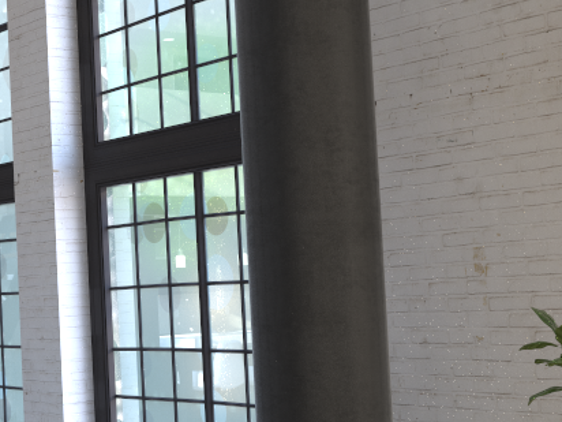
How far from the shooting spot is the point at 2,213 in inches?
377

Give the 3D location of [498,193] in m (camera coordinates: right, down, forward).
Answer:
(0.98, -0.08, 5.56)

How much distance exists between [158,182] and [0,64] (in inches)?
92.8

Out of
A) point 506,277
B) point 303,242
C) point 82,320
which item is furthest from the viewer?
point 82,320

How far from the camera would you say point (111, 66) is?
8418 millimetres

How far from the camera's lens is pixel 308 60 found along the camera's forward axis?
14.9 ft

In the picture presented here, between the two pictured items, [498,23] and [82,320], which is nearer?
[498,23]

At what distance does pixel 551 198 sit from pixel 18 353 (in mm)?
5308

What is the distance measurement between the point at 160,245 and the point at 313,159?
3.62m

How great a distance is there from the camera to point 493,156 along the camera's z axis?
5577 mm

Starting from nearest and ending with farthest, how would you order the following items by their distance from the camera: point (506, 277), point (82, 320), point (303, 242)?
point (303, 242) < point (506, 277) < point (82, 320)

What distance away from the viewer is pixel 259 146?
460cm

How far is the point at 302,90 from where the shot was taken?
4532 millimetres

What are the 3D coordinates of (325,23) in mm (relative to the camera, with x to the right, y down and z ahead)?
(163, -699, 4557)

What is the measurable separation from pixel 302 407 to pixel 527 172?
1.66 meters

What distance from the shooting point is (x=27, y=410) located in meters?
8.66

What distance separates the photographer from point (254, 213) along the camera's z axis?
4.63 metres

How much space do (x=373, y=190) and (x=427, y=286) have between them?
53.0 inches

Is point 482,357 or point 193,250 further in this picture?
point 193,250

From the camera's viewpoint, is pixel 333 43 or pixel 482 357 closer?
pixel 333 43

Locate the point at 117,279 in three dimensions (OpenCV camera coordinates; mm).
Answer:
(-1136, 475, 8363)

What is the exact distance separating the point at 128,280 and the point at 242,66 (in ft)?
12.5

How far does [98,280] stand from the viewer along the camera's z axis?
8.43 m
